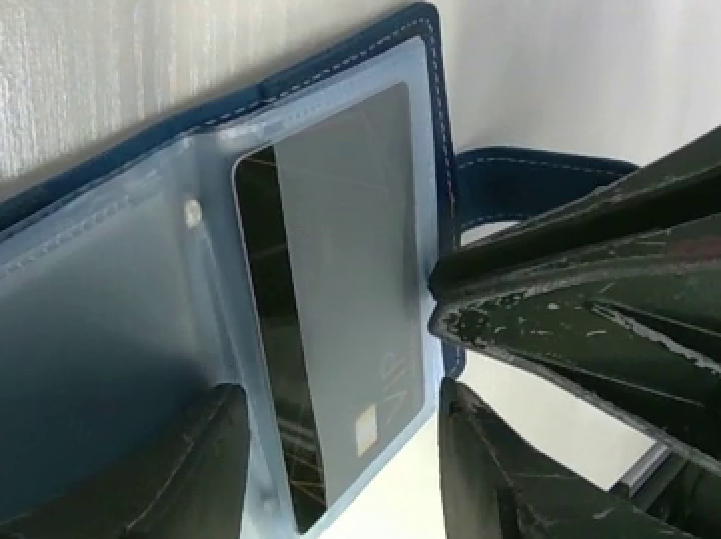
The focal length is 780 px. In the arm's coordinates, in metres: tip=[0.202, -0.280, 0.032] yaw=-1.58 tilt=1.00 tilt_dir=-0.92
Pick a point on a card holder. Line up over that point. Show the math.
Card holder: at (24, 400)
Going straight down, the gripper lands at: (289, 384)
Offset right in the image ~ -0.054 m
Offset up in the image ~ 0.017 m (as if seen from straight overhead; perspective puts the point's pixel below the landing spot)
Image right, in the arm's axes = (cos(yaw), sin(yaw)) = (cos(-1.58), sin(-1.58)) = (-0.009, -1.000)
Image up, in the arm's axes = (-sin(yaw), cos(yaw)) = (1.000, -0.009)
Move = offset right * image right + offset up * image up = -0.054 * (-0.009, -1.000) + 0.017 * (1.000, -0.009) = (0.017, 0.054) m
Goal = tip + move = (0.202, -0.280) + (0.017, 0.054) = (0.219, -0.226) m
Length of the move = sqrt(0.017**2 + 0.054**2) = 0.057 m
Lined up to begin with (within 0.02 m)? 0.057 >= 0.02, so no
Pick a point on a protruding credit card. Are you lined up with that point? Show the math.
Protruding credit card: at (342, 282)
Going straight down, the gripper lands at: (289, 384)
Offset right in the image ~ 0.016 m
Offset up in the image ~ 0.017 m
Image right, in the arm's axes = (cos(yaw), sin(yaw)) = (cos(-1.58), sin(-1.58)) = (-0.009, -1.000)
Image up, in the arm's axes = (-sin(yaw), cos(yaw)) = (1.000, -0.009)
Move = offset right * image right + offset up * image up = 0.016 * (-0.009, -1.000) + 0.017 * (1.000, -0.009) = (0.017, -0.016) m
Goal = tip + move = (0.202, -0.280) + (0.017, -0.016) = (0.219, -0.296) m
Length of the move = sqrt(0.017**2 + (-0.016)**2) = 0.023 m
Lined up (within 0.02 m)? 0.023 >= 0.02, so no
